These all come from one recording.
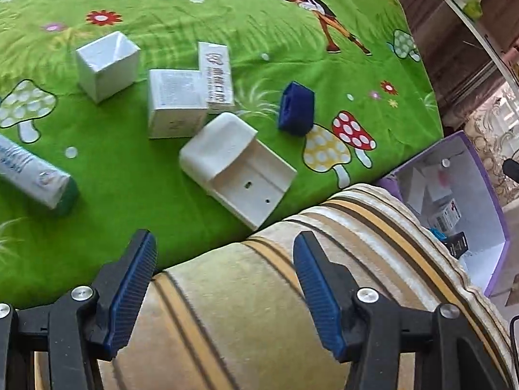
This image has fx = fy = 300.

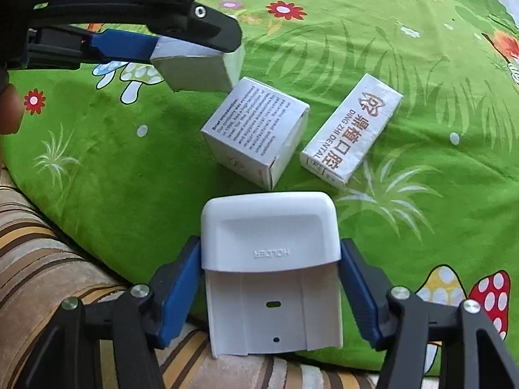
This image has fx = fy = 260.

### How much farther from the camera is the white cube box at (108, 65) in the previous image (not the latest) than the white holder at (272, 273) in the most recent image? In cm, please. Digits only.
9.9

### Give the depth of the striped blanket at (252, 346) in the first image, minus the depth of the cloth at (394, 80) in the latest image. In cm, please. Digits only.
-5.7

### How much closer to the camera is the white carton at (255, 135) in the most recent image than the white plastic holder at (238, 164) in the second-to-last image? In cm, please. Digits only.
12.0

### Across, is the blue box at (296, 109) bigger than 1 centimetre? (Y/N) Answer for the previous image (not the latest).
Y

